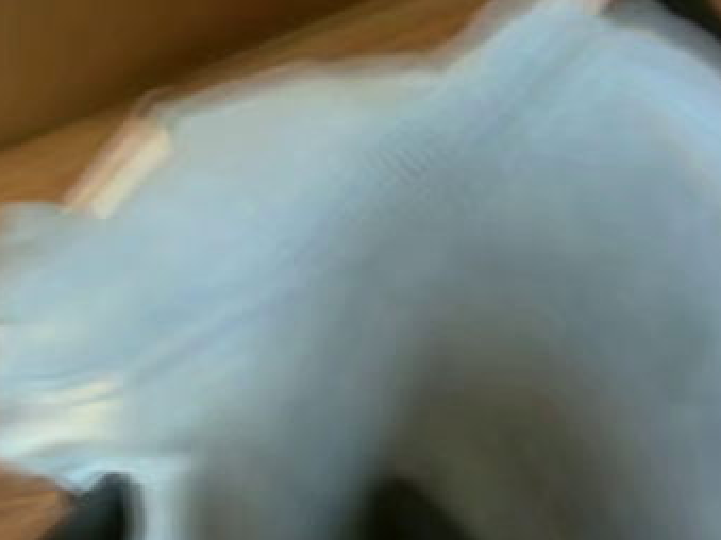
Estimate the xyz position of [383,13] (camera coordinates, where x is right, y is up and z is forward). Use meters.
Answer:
(0.011, 0.126, 0.342)

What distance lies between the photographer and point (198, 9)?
0.30 meters

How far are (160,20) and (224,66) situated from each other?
0.04 m

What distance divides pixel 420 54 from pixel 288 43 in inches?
2.53

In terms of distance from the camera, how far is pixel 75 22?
0.893 feet

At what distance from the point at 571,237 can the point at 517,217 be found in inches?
0.73

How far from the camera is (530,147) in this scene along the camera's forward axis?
0.24 m

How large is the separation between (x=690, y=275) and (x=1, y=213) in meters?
0.29

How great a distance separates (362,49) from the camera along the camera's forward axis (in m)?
0.34

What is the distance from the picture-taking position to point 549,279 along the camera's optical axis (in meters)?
0.24

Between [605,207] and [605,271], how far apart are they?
0.85 inches

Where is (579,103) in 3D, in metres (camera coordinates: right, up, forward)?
(0.074, 0.058, 0.251)

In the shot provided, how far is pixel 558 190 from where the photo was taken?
9.58 inches

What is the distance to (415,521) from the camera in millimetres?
78

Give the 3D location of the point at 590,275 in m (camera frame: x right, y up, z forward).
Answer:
(0.074, -0.002, 0.240)

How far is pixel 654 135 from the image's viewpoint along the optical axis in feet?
0.83

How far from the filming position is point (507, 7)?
340 millimetres

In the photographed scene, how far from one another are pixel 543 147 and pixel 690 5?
15.5 centimetres
